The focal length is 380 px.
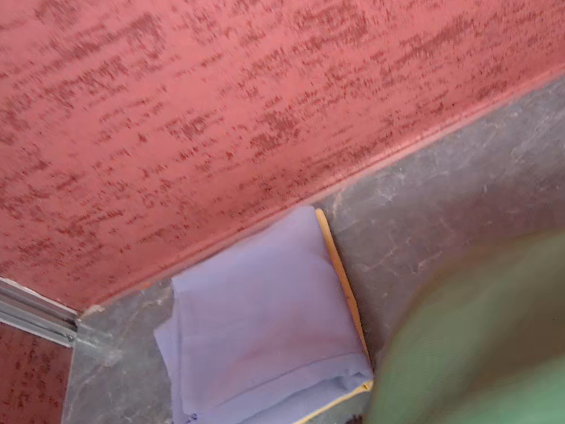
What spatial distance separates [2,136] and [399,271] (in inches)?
17.40

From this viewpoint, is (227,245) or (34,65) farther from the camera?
(227,245)

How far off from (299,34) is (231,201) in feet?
0.814

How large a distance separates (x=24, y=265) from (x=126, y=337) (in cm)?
16.1

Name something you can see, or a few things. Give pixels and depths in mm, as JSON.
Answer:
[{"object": "mustard skirt", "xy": [344, 296], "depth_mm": 404}]

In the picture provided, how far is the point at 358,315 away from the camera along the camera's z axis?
435 millimetres

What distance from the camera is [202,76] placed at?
0.447 meters

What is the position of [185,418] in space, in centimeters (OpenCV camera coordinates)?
(-8.8, 18.4, 39.0)

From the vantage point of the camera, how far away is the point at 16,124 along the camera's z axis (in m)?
0.461

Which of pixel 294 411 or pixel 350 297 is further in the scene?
pixel 350 297

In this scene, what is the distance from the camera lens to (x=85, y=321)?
2.131 feet

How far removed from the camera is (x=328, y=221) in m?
0.532

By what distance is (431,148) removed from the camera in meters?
0.516

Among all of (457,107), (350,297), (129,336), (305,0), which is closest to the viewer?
(305,0)

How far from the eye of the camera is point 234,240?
0.599m

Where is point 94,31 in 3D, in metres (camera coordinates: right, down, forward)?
(-0.166, -0.156, 0.405)

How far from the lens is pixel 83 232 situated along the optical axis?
1.906ft

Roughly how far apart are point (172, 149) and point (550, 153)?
468mm
